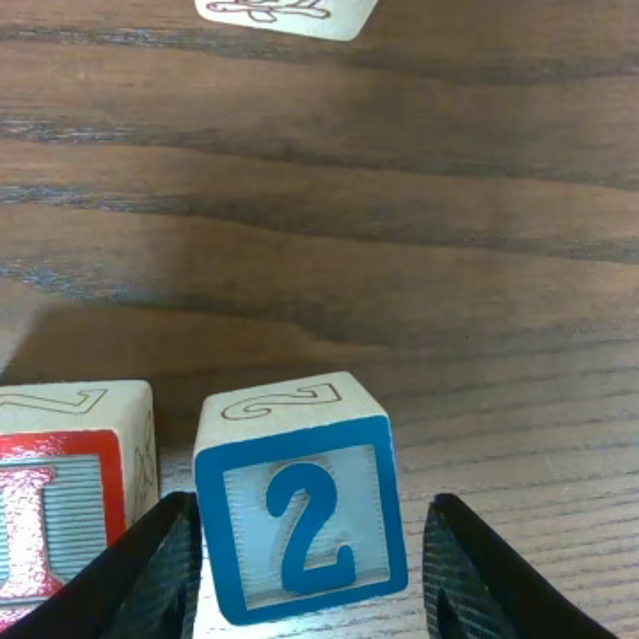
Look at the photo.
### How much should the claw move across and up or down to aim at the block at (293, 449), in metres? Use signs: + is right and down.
(-0.001, -0.021)

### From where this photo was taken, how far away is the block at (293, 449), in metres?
0.079

